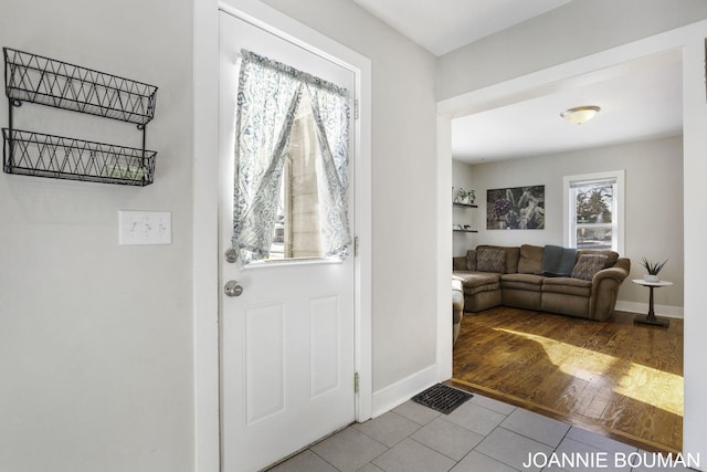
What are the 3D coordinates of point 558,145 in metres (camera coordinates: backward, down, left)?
(-5.50, -1.35, -3.06)

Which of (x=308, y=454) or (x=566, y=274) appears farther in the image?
(x=566, y=274)

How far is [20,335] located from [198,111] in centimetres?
96

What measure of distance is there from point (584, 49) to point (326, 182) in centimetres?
165

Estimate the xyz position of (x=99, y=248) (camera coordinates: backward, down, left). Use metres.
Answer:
(-1.26, 0.04, 0.87)

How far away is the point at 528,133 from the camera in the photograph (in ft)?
16.0

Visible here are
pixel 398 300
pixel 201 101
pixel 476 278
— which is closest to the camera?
pixel 201 101

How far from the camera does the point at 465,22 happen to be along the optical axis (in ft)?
7.66

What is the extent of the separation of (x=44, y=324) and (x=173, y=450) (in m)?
0.67

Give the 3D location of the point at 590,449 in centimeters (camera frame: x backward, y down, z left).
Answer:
(-190, 110, -122)

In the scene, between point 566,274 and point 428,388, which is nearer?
point 428,388

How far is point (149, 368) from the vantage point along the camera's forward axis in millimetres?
1363

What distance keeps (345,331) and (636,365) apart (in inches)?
107

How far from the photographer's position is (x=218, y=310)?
155 centimetres

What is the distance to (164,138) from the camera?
139 centimetres

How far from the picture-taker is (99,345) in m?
1.26

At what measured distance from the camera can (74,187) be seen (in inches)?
47.3

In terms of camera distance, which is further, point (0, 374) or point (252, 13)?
point (252, 13)

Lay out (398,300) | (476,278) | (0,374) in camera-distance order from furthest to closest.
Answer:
1. (476,278)
2. (398,300)
3. (0,374)

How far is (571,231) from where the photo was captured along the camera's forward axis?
19.4 feet

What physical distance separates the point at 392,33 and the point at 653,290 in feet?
16.8

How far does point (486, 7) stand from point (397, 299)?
1852mm

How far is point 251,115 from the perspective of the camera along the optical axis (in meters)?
1.64
